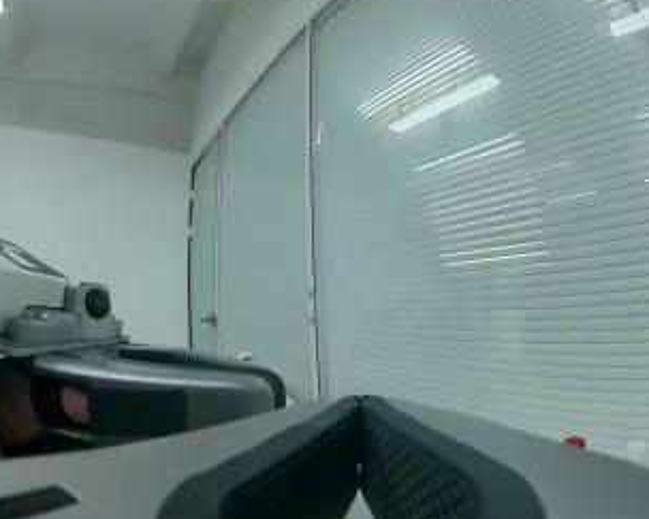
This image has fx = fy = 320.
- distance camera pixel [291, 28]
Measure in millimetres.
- 1443 mm
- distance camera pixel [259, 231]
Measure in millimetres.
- 1614 mm
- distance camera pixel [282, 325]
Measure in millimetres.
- 1382 mm
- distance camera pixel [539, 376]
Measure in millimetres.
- 569 mm
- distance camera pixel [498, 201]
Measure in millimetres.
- 649 mm
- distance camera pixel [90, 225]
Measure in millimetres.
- 2474 mm
